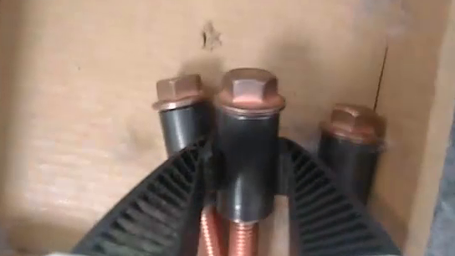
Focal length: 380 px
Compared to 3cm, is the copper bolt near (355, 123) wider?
No.
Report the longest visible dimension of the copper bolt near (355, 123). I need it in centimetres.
Roughly 2.3cm at its longest.
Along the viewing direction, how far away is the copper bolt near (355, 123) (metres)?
Approximately 0.142m.
